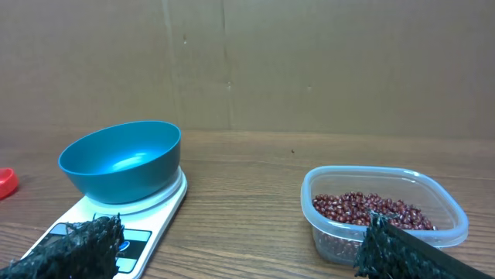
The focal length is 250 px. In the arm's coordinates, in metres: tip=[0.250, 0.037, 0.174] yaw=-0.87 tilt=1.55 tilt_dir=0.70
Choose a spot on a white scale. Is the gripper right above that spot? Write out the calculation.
White scale: at (147, 214)
Going straight down, the gripper lands: below the image
Error right in the image ~ -0.143 m
Error up in the image ~ 0.192 m
Image right, in the arm's axes = (cos(yaw), sin(yaw)) = (cos(-0.87), sin(-0.87)) = (0.645, -0.764)
Image up, in the arm's axes = (-sin(yaw), cos(yaw)) = (0.764, 0.645)
Move = error right * image right + error up * image up = -0.143 * (0.645, -0.764) + 0.192 * (0.764, 0.645) = (0.054, 0.233) m
Target = tip + move = (0.250, 0.037) + (0.054, 0.233) = (0.304, 0.270) m
Distance to move = sqrt(0.054**2 + 0.233**2) = 0.239 m
Lined up (within 0.02 m)? 0.239 >= 0.02, so no
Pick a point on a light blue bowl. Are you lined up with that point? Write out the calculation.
Light blue bowl: at (134, 158)
Going straight down, the gripper lands: below the image
Error right in the image ~ -0.202 m
Error up in the image ~ 0.309 m
Image right, in the arm's axes = (cos(yaw), sin(yaw)) = (cos(-0.87), sin(-0.87)) = (0.645, -0.764)
Image up, in the arm's axes = (-sin(yaw), cos(yaw)) = (0.764, 0.645)
Move = error right * image right + error up * image up = -0.202 * (0.645, -0.764) + 0.309 * (0.764, 0.645) = (0.106, 0.354) m
Target = tip + move = (0.250, 0.037) + (0.106, 0.354) = (0.356, 0.391) m
Distance to move = sqrt(0.106**2 + 0.354**2) = 0.370 m
Lined up (within 0.02 m)? 0.370 >= 0.02, so no
